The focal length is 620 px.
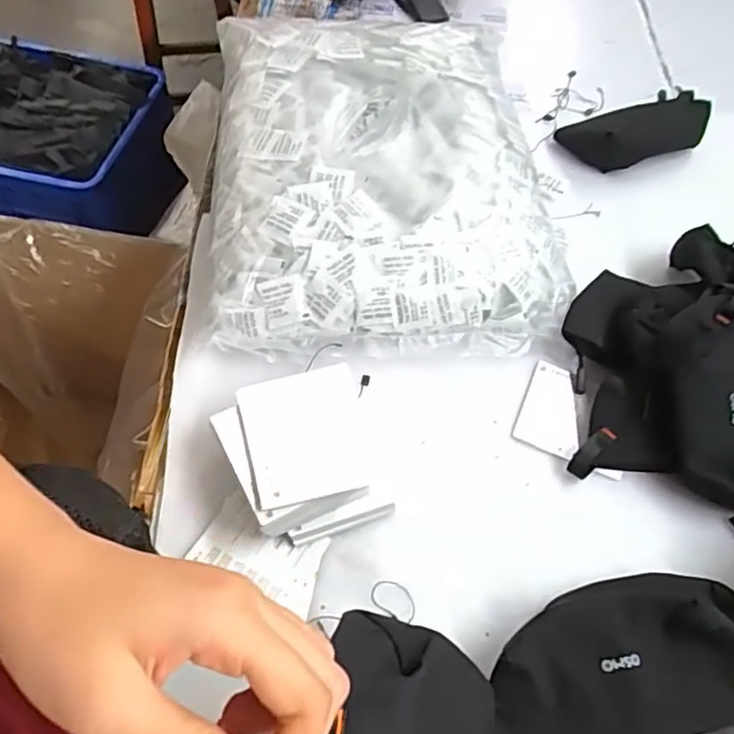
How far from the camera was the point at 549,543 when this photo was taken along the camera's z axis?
1.759 ft

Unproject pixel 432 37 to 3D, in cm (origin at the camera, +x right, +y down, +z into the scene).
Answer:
(7.6, -38.7, 73.3)

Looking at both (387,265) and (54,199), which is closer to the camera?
(387,265)

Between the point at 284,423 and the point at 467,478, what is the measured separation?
0.560 ft

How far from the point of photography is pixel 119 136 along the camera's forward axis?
1.430 metres

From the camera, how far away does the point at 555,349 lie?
622 mm

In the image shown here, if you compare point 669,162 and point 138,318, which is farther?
point 138,318

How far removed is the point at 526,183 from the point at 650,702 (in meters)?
0.478

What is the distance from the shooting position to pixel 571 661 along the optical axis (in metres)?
0.443

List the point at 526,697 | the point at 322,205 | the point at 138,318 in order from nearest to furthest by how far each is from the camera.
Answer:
the point at 526,697
the point at 322,205
the point at 138,318

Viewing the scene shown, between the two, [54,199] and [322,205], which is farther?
[54,199]

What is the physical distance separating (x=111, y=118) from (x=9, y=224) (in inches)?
26.53

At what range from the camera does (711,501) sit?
55.9 cm

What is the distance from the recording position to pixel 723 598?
0.484m

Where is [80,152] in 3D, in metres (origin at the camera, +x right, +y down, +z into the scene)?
(-0.626, -0.468, 1.365)

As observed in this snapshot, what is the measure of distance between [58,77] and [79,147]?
11.01 inches

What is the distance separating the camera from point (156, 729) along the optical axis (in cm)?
19.2

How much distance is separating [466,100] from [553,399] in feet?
1.129

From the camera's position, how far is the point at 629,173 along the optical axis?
783 millimetres

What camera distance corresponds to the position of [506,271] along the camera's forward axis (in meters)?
0.590

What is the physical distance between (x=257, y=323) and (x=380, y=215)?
6.08 inches

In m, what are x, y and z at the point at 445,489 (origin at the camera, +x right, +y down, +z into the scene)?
(0.069, 0.108, 0.550)

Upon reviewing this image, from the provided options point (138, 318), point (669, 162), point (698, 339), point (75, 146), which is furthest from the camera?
point (75, 146)
